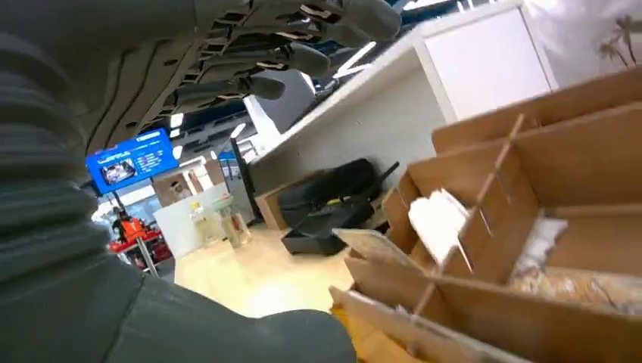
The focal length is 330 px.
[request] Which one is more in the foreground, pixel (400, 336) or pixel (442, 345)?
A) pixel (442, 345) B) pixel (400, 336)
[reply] A
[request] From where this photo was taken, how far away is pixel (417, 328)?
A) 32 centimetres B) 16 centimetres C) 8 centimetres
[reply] B
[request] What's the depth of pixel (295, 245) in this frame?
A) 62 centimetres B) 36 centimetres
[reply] A
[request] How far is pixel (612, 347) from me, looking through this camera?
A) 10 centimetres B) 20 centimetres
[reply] A
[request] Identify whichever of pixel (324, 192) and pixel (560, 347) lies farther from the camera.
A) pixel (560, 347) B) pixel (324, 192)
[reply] B
